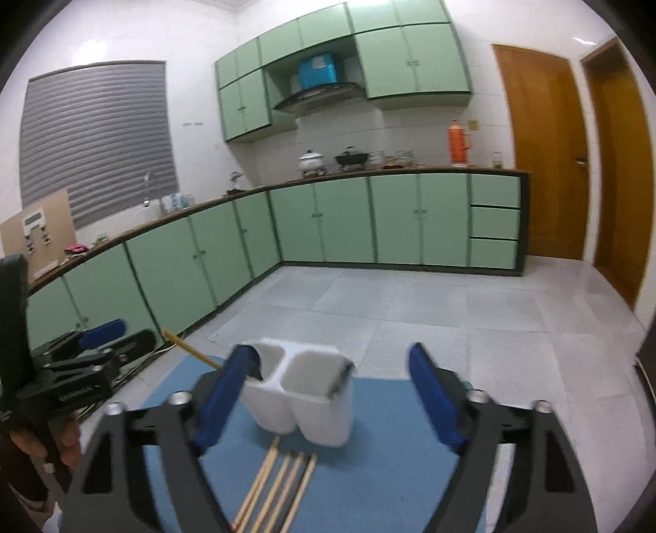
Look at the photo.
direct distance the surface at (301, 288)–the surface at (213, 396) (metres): 1.854
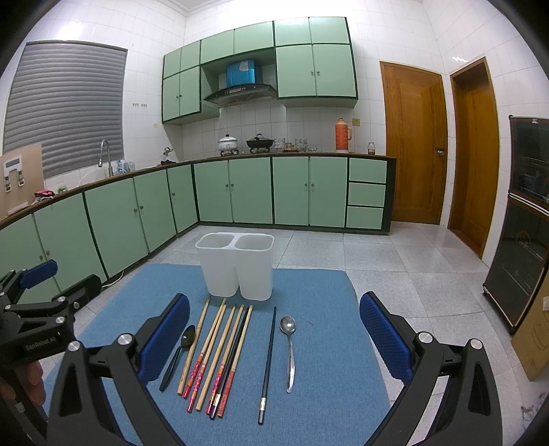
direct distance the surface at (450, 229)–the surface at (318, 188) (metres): 1.889
